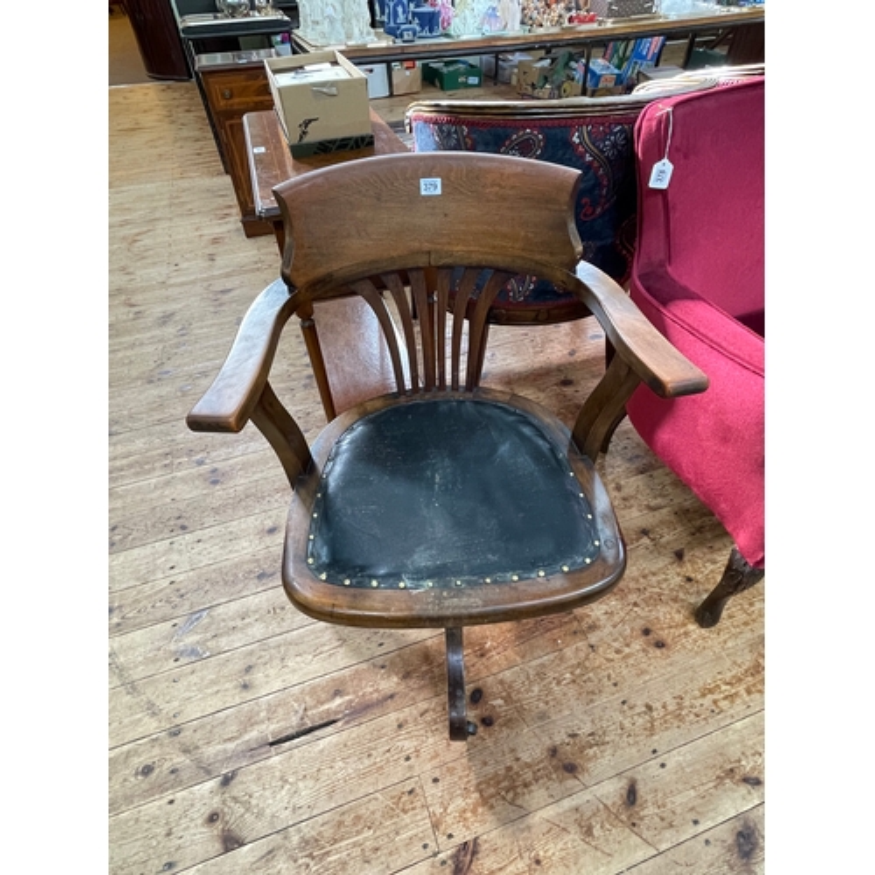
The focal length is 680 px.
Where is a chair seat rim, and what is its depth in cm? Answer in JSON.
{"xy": [464, 594], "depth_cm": 93.1}
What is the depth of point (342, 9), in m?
2.502
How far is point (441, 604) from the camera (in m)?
0.921
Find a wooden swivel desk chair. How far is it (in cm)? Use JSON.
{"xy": [440, 436], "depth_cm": 113.1}
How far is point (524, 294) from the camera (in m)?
1.541
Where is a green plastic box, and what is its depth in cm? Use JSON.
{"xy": [452, 74], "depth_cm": 413.1}
